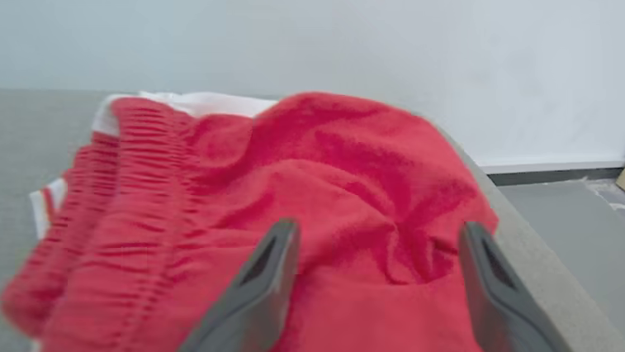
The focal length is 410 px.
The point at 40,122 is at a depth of 31 centimetres.
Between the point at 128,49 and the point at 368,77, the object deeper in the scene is the point at 368,77.
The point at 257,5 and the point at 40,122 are 34 centimetres apart.
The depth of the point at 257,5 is 56 centimetres.
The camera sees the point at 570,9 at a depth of 68 centimetres.
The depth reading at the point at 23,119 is 31 centimetres.
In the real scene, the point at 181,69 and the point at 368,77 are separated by 28 centimetres, point to point.
